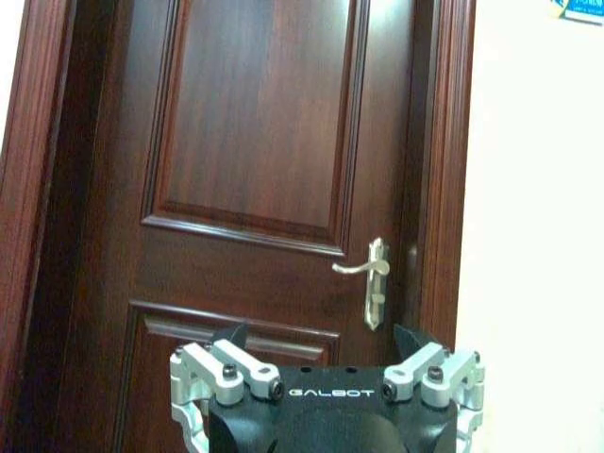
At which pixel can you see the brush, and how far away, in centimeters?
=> No brush in view.
Estimate the camera's range to the silver handle.
=> 65.3 cm.
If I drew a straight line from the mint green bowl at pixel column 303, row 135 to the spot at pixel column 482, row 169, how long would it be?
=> No mint green bowl in view.
